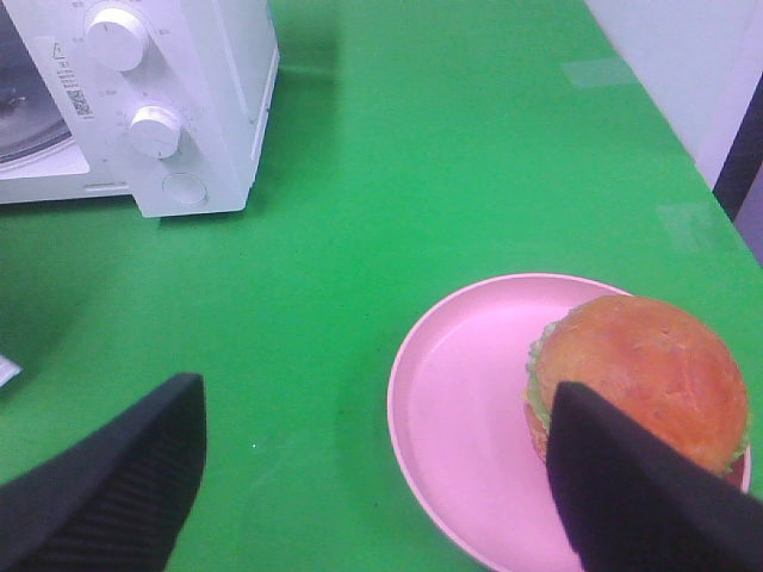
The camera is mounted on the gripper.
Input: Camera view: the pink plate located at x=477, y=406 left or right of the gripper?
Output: right
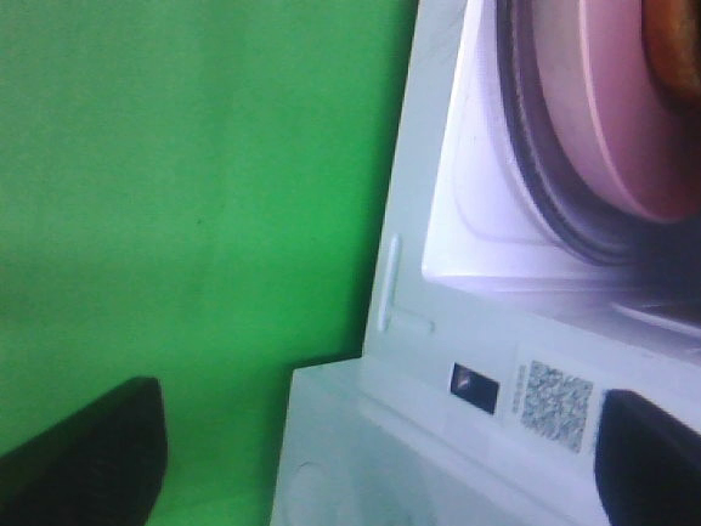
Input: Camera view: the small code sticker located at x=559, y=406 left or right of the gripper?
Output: right
